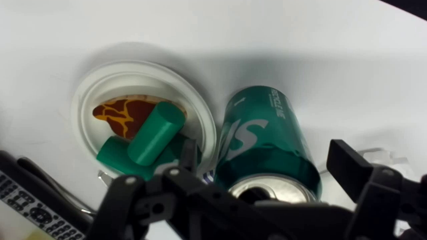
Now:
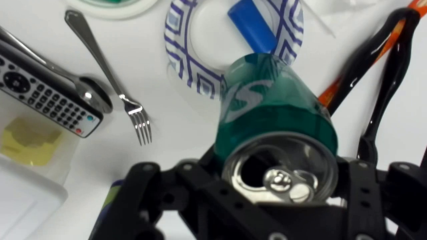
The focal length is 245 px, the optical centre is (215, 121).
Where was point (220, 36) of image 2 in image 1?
hidden
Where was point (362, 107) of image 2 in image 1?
out of view
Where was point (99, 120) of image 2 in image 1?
out of view
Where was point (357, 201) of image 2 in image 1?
on the gripper
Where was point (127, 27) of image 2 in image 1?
hidden
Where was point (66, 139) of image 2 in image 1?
out of view
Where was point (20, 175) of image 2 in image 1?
out of view
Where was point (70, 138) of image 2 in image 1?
out of view
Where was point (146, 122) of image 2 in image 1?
out of view
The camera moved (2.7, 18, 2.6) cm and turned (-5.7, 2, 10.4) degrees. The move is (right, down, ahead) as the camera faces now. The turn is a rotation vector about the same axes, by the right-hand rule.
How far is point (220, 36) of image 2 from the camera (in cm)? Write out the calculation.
Same point in image 1: hidden, so can't triangulate
Estimated depth ≈ 28.8 cm
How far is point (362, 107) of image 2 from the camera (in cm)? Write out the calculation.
Same point in image 1: out of view, so can't triangulate
Estimated depth ≈ 34.1 cm
